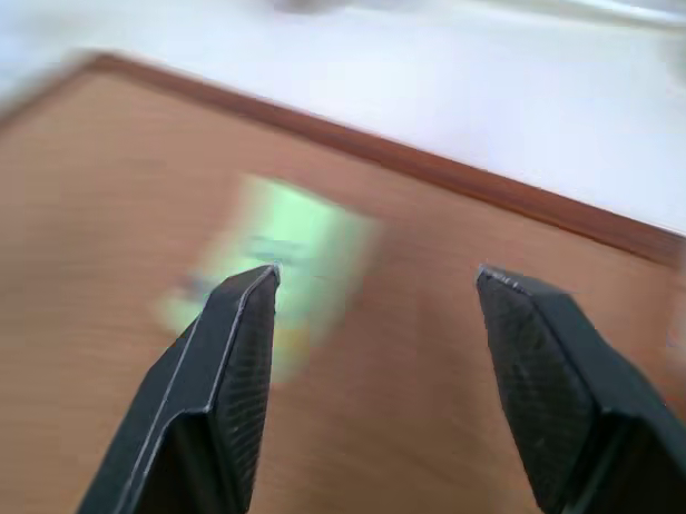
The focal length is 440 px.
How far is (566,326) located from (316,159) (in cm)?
17.6

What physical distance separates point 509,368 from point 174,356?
0.196 feet

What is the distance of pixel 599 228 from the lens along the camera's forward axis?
180 mm

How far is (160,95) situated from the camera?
0.945 ft

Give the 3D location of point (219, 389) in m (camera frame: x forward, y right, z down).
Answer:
(0.061, -0.017, 0.018)

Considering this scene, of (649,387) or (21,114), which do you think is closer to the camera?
(649,387)

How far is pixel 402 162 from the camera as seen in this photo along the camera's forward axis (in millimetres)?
219

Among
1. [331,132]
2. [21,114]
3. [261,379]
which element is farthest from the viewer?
[21,114]

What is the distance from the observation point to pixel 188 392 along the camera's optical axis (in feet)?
0.20

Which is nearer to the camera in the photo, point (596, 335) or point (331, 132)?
point (596, 335)

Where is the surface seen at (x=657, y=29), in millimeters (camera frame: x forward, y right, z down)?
(286, 205, -149)

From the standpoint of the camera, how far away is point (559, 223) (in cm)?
18.4

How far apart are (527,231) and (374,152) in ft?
0.28

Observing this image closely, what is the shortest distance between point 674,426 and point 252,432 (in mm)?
61

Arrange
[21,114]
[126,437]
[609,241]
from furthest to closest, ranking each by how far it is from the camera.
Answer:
[21,114]
[609,241]
[126,437]

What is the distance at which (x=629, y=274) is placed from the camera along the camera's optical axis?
0.544ft

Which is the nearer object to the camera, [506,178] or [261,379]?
[261,379]

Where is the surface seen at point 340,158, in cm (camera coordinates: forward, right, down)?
(22.6, -0.2, -5.1)

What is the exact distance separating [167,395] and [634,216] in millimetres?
204

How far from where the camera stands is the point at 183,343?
0.07 m

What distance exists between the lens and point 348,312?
16.2 centimetres

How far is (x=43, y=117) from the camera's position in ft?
0.96
